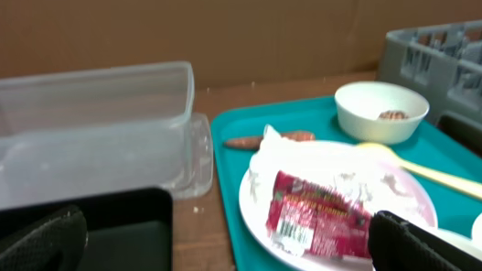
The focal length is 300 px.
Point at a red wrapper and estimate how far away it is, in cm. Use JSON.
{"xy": [317, 225], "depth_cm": 25.6}
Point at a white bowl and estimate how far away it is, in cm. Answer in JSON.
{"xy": [365, 98], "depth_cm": 46.1}
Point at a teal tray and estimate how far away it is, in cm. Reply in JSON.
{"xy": [432, 149], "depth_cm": 38.8}
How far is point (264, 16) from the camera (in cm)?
56.3
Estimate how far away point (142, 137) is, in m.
0.30
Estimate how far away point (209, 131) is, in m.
0.45
